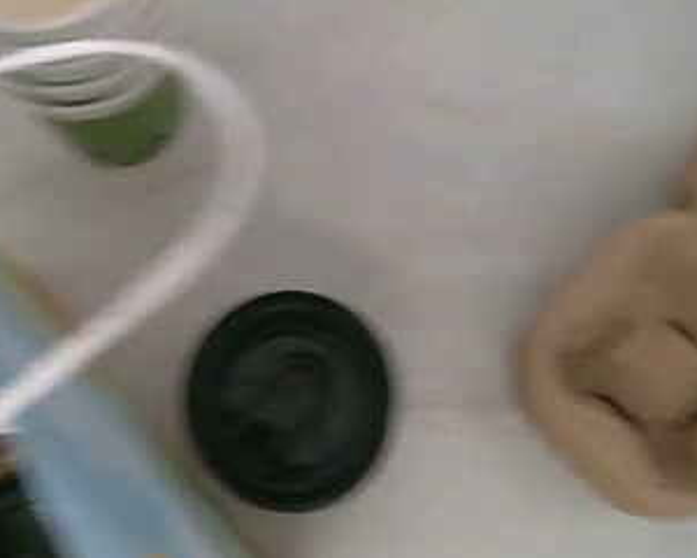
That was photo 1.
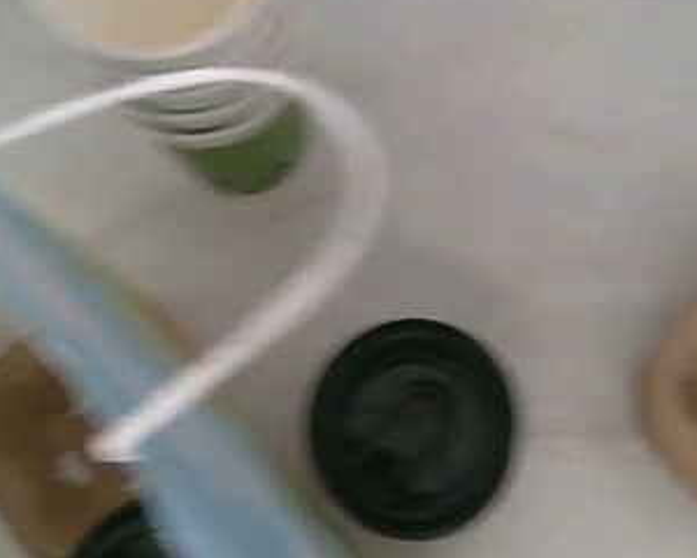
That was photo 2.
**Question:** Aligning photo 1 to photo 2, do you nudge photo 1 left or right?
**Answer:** right

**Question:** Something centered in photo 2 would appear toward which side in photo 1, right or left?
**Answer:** left

